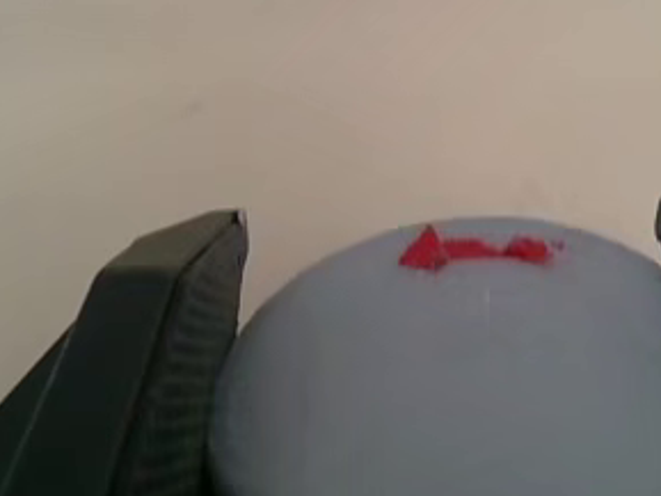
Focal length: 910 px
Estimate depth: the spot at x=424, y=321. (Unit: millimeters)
83 millimetres.
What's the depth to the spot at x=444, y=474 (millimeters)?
70 millimetres.
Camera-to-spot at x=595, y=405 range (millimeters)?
73 millimetres.
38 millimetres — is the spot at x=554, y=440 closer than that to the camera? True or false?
False.
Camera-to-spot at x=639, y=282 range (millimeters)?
84 millimetres.
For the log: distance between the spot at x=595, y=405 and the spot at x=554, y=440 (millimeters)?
5 millimetres.
